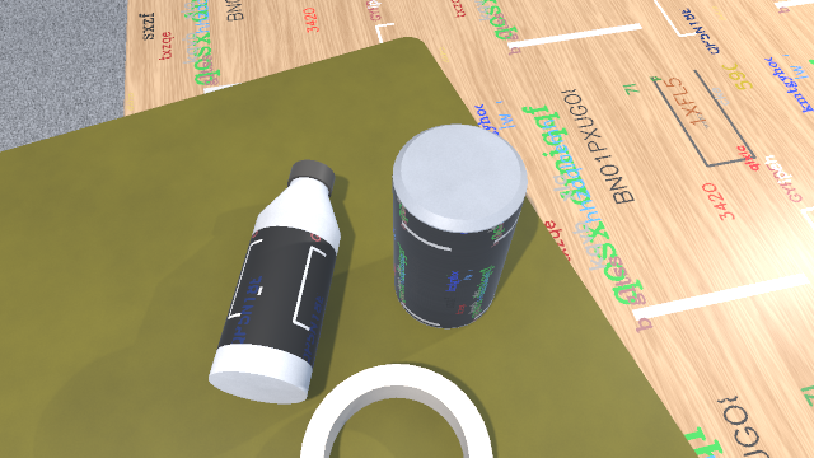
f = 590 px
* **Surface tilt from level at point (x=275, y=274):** 1°
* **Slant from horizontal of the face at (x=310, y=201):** 33°
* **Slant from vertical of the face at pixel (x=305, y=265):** 55°
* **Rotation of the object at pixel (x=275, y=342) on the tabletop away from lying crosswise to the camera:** 83°
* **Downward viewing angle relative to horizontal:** 58°
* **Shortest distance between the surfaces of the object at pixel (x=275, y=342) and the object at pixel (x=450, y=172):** 1.4 in
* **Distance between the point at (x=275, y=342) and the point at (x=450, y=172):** 5.1 in
